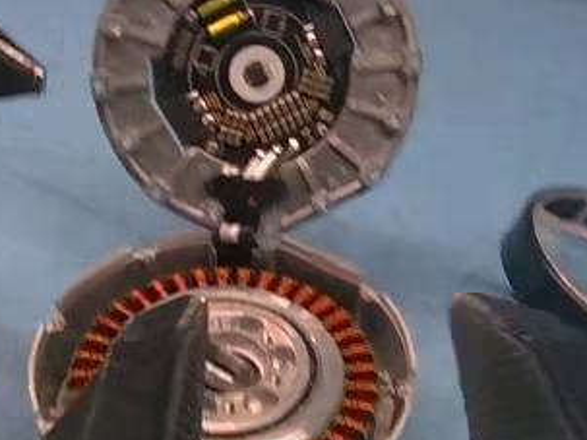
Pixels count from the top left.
1. How far apart, point to point, are pixel x=243, y=125 and pixel x=177, y=18? I need it in centimetres. Roughly is fine. Just the number.
4
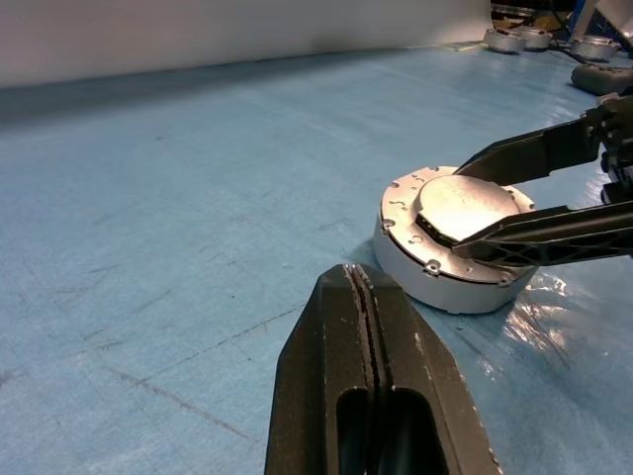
2. How far apart, point to point, are pixel x=151, y=142 and pixel x=474, y=25? I need it in centimetres. Roughly is fine. Just the number.
85
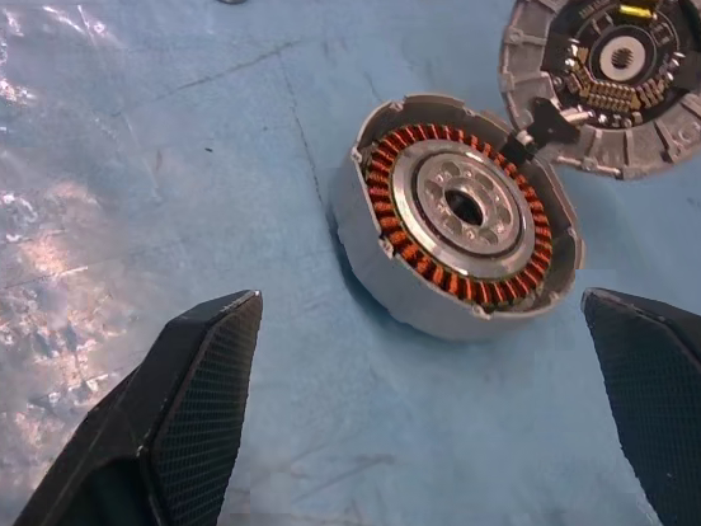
3. How far apart, point to point, are pixel x=132, y=47 and pixel x=281, y=423? I need it in centimetres. Roughly is fine. Just the number.
15
